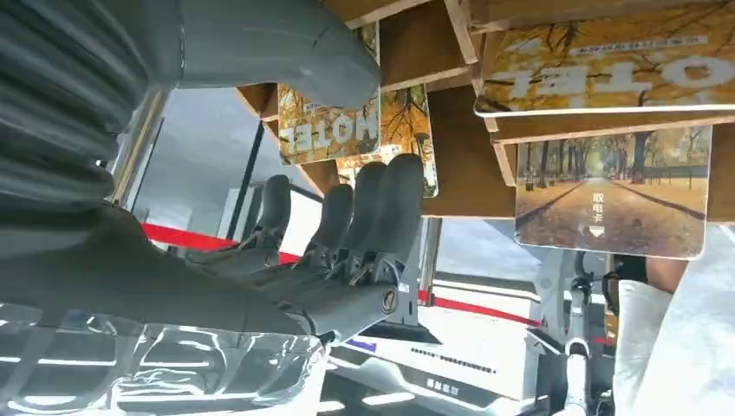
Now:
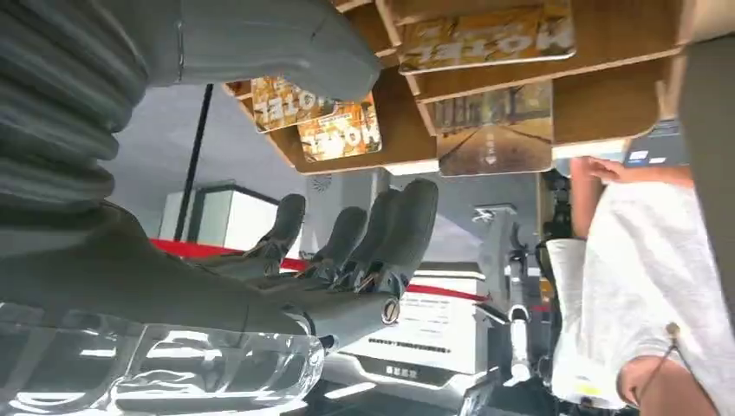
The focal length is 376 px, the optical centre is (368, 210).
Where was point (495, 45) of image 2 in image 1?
[656, 73]
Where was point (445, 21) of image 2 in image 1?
[553, 29]
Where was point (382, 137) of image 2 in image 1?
[440, 180]
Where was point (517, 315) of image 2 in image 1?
[575, 349]
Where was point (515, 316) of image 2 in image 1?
[573, 350]
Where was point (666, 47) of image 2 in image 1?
out of view
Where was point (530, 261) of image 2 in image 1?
[595, 288]
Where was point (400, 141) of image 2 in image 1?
[465, 188]
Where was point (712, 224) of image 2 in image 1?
out of view
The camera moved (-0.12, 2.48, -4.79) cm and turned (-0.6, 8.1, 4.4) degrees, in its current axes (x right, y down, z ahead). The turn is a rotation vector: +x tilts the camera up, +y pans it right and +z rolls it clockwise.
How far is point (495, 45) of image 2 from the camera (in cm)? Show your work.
In image 1: (656, 73)
Lens distortion: small
With the camera's turn undone = (656, 73) rotated by (0.6, -8.1, -4.4) degrees = (570, 63)
Shift in x = 570 - 495 = 75 px
Pixels from centre = 570 - 368 = 202 px
Depth = (focal length · move right - pixels from centre · move ahead) / shift = (376 · (-0.12) - 202 · (-4.79)) / 75 = (-45.12 - (-967.58)) / 75 = 922.46 / 75 = 12.3 cm
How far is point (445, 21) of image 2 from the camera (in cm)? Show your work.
In image 1: (553, 29)
Lens distortion: small
With the camera's turn undone = (553, 29) rotated by (0.6, -8.1, -4.4) degrees = (478, 23)
Shift in x = 478 - 445 = 33 px
Pixels from centre = 478 - 368 = 110 px
Depth = (focal length · move right - pixels from centre · move ahead) / shift = (376 · (-0.12) - 110 · (-4.79)) / 33 = (-45.12 - (-526.9)) / 33 = 481.78 / 33 = 14.6 cm
